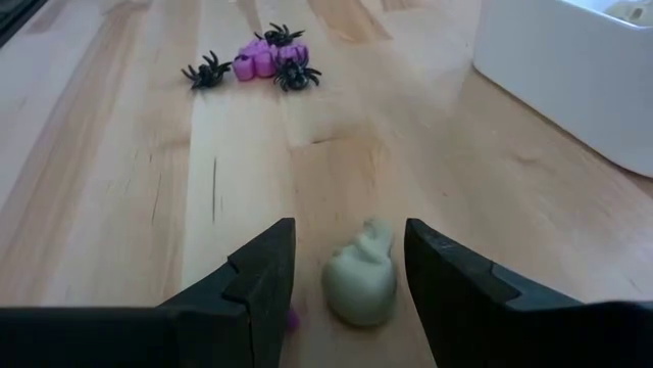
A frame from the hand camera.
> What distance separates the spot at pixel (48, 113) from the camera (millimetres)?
176
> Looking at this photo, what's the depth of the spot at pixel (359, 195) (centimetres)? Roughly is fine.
13
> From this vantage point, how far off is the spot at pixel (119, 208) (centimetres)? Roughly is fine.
13
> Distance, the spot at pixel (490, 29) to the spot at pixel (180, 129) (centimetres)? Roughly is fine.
17
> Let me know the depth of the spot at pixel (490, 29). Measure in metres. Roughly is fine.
0.17
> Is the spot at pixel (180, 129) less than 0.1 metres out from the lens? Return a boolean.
false
